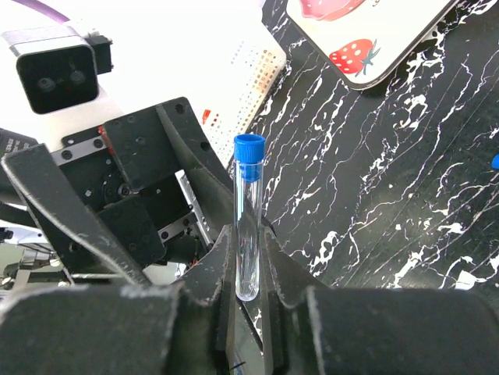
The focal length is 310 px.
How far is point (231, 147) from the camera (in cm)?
65.1
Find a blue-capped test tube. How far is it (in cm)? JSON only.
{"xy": [248, 144], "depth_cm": 12.1}
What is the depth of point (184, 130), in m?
0.209
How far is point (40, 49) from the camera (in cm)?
16.1
